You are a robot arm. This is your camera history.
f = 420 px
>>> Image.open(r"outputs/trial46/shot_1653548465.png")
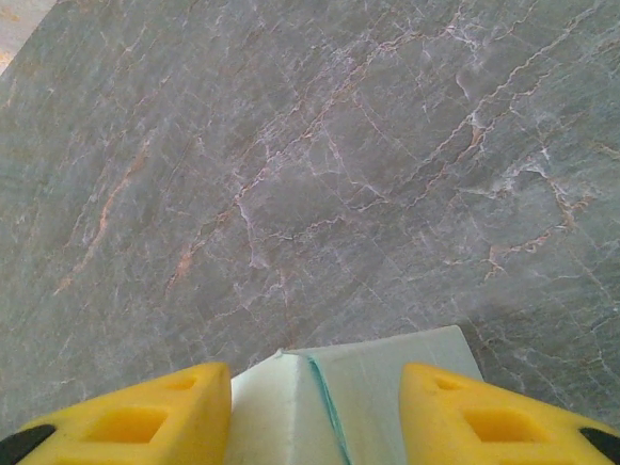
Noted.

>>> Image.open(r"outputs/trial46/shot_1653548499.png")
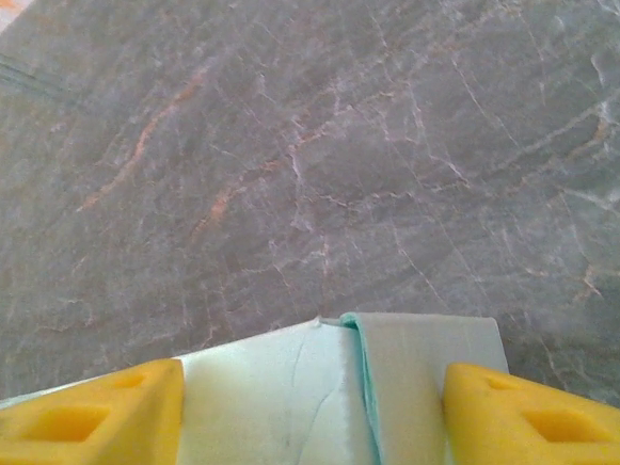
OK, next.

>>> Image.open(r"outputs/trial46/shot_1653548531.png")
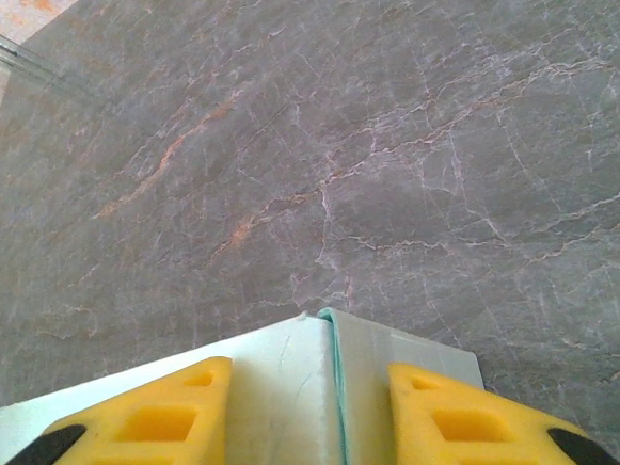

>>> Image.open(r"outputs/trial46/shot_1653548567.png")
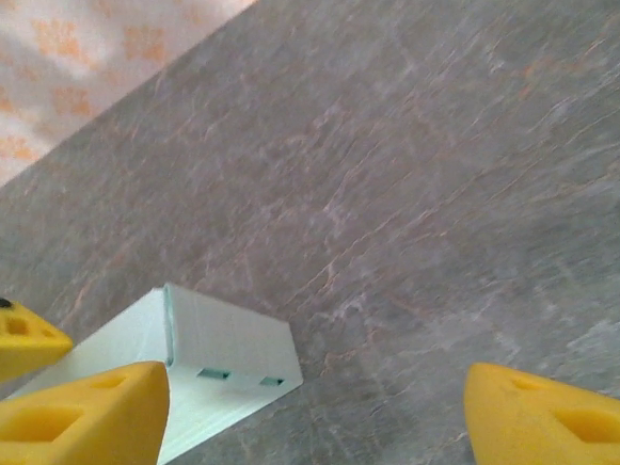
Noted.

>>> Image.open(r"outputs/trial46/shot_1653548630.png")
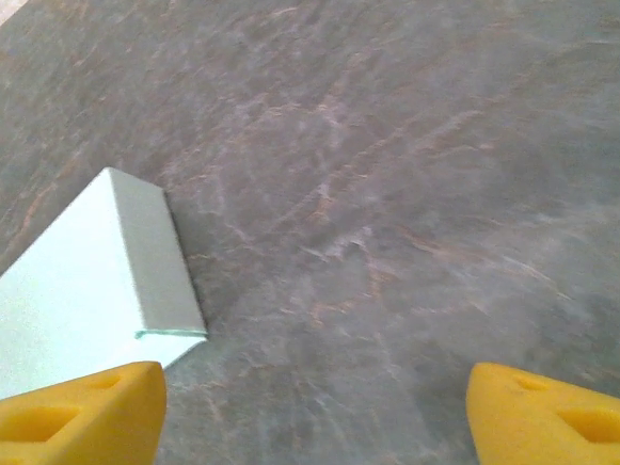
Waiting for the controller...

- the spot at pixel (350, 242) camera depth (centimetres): 19.1
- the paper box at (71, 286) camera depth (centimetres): 22.7
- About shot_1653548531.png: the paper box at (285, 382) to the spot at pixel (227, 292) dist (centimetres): 16.9
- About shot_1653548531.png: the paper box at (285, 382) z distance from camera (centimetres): 8.4
